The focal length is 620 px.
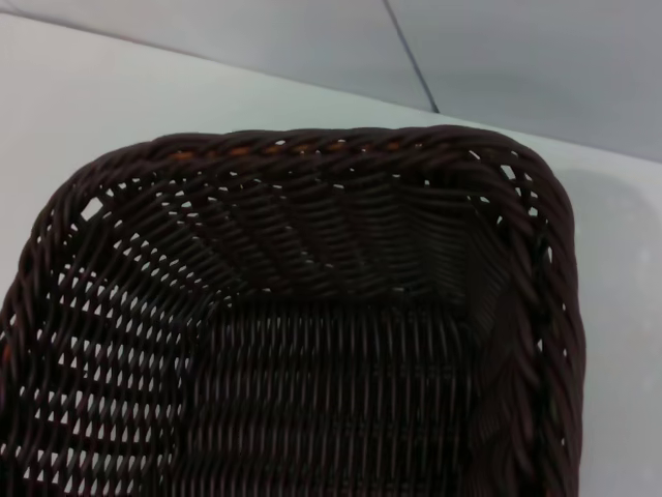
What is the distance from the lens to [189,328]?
35.8 centimetres

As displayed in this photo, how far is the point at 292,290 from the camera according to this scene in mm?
350

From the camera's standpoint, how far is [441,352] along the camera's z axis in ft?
1.045

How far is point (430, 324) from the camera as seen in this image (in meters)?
0.326

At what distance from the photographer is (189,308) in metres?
0.358

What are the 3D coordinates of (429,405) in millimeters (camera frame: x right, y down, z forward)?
(45, 77, 309)

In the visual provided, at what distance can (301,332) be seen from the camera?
346 millimetres

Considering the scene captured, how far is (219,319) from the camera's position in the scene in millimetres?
363

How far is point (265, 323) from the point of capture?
35.3 centimetres

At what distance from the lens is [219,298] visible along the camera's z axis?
364 mm
